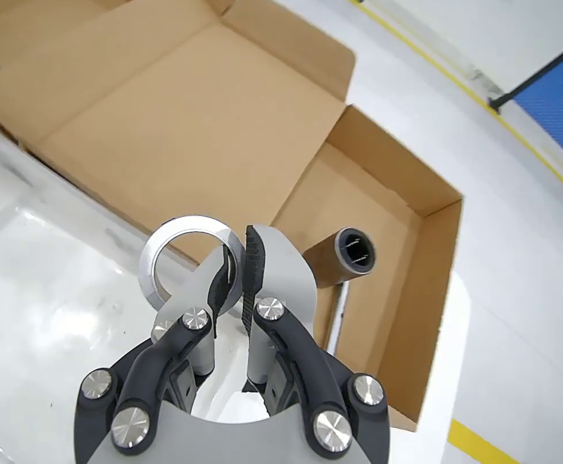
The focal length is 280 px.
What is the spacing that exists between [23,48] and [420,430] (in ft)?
2.14

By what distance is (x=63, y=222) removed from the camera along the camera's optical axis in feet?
0.75

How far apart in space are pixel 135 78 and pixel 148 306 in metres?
0.23

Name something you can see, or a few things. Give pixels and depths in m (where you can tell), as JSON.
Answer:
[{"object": "dark cylinder", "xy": [345, 256], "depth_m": 0.282}, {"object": "silver metal ring", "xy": [150, 267]}]

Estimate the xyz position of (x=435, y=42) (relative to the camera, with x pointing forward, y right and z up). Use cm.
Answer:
(236.2, 121.8, 151.5)

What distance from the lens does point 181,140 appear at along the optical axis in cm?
26.2

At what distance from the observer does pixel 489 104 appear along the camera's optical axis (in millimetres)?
2425

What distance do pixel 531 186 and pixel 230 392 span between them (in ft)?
8.99

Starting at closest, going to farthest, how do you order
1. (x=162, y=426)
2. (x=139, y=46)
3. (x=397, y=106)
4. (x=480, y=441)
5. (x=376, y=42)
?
(x=162, y=426)
(x=139, y=46)
(x=480, y=441)
(x=397, y=106)
(x=376, y=42)

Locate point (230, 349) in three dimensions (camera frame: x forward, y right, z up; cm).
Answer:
(26.5, -5.5, -11.8)

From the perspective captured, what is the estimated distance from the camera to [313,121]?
1.128 ft

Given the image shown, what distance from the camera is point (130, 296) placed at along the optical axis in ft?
0.80

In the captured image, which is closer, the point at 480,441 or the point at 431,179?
the point at 431,179

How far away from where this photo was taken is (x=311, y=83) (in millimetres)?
370

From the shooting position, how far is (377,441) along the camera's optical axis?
0.205 ft

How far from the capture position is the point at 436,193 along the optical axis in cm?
43.0

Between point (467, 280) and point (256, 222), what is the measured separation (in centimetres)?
161.7

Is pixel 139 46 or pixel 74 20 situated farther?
pixel 74 20
